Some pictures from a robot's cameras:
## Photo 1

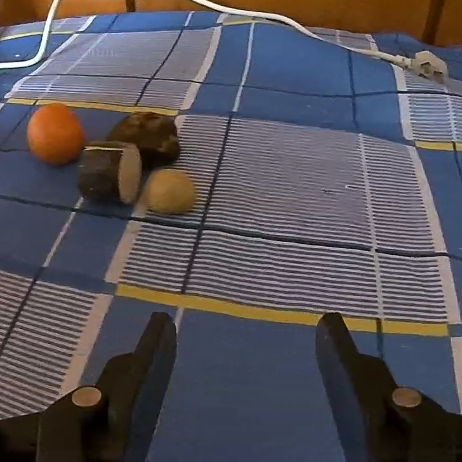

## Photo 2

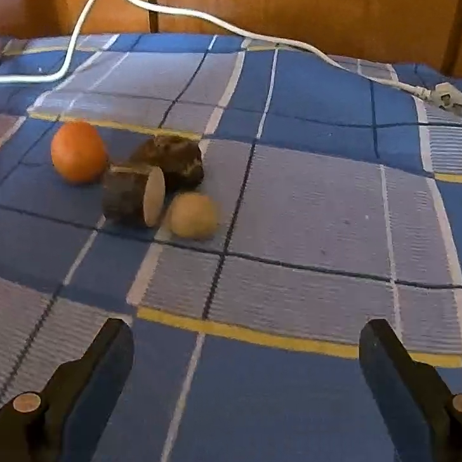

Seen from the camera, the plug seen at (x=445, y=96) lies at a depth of 33.4 centimetres.
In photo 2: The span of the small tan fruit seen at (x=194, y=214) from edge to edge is 2.9 centimetres.
